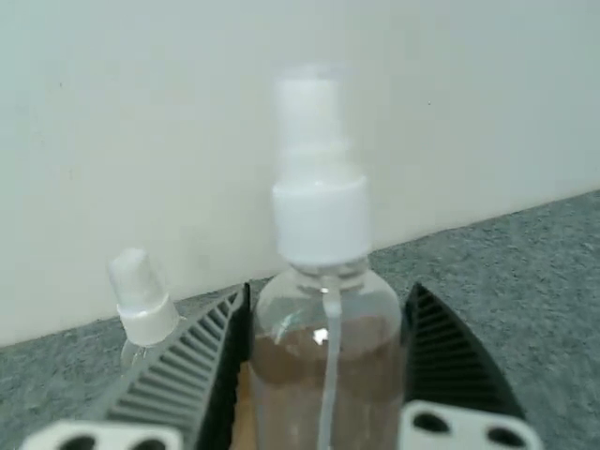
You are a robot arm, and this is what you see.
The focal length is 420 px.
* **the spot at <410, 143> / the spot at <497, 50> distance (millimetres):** 94
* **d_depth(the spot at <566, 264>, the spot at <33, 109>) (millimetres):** 68
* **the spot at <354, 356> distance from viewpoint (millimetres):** 103
